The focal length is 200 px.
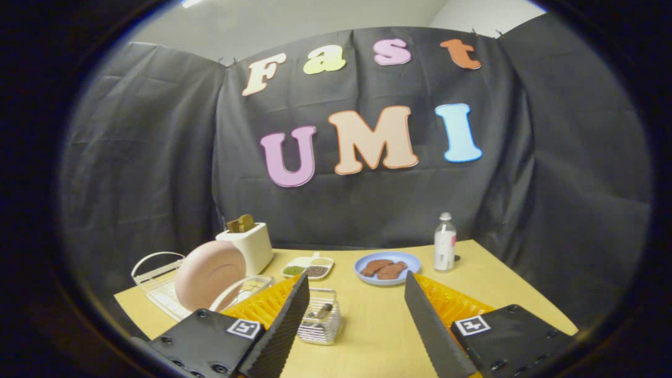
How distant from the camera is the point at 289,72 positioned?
38.22 inches

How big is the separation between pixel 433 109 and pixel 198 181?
1.29m

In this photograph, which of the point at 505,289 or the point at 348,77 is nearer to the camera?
the point at 505,289

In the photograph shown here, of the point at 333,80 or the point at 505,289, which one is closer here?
the point at 505,289

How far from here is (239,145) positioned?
3.464ft

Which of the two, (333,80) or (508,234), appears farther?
(333,80)

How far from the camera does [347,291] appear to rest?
1.498 ft

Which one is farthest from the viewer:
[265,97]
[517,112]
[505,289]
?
[265,97]

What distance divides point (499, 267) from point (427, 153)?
22.92 inches

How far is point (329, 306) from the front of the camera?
1.019 ft

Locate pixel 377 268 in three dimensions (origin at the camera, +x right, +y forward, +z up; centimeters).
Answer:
(11.4, 53.6, -26.3)

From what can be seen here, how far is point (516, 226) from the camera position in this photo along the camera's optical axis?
0.60 meters

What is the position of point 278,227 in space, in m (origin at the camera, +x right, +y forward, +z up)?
(-0.299, 1.003, -0.222)

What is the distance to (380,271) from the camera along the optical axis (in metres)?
0.51

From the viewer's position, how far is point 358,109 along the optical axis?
86.5 cm

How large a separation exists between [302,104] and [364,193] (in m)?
0.61

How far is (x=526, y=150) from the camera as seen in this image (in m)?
0.59

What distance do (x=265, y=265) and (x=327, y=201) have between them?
1.406 ft

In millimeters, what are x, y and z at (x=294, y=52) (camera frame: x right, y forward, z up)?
(-294, 963, 965)

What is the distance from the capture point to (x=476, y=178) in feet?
2.29

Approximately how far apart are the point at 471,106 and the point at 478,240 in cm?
70.5

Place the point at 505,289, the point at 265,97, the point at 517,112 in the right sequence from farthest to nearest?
the point at 265,97 → the point at 517,112 → the point at 505,289

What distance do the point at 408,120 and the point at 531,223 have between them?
78.8 centimetres
